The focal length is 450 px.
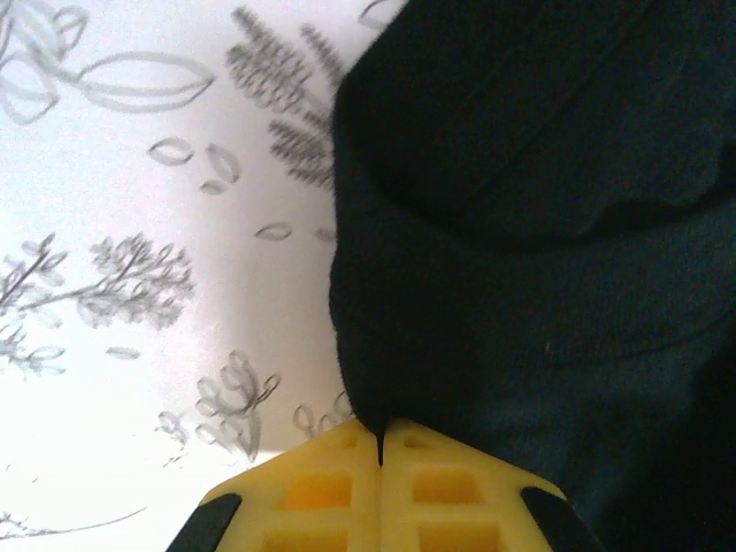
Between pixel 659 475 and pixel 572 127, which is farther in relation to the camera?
pixel 659 475

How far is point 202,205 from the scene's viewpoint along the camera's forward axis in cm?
7.8

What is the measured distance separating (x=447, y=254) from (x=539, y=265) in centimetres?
1.8

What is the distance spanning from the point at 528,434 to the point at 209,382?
6.8 cm

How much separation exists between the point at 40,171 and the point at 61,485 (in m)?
0.067

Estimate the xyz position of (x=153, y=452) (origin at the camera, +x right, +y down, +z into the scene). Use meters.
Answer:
(-0.046, 0.037, 0.094)

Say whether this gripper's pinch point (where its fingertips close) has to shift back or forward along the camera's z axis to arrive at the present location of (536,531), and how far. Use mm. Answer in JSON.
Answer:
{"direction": "back", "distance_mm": 40}

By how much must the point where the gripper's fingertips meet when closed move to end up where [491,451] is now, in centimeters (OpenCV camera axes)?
(2.4, 0.3, 0.3)

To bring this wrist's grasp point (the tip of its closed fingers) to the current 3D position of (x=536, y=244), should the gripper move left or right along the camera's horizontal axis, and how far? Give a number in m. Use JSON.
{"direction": "right", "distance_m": 0.029}

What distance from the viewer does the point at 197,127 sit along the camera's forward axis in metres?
0.074

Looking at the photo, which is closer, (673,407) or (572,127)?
(572,127)

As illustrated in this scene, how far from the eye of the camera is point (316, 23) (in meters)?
0.070

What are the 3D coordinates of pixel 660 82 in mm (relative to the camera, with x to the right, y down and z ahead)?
(49, -33, 76)

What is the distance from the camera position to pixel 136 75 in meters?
0.071

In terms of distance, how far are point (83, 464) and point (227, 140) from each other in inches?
2.97

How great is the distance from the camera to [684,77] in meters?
0.076

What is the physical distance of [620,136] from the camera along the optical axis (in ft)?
0.256

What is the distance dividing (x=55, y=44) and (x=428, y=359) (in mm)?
82

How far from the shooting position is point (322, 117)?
2.94 inches

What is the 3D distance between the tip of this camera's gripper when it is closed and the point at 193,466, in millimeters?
41

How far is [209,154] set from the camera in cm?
7.6

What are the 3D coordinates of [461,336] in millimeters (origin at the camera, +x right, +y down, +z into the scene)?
(17, 12, 87)

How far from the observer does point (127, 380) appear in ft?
0.290

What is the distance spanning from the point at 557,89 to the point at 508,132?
0.011m
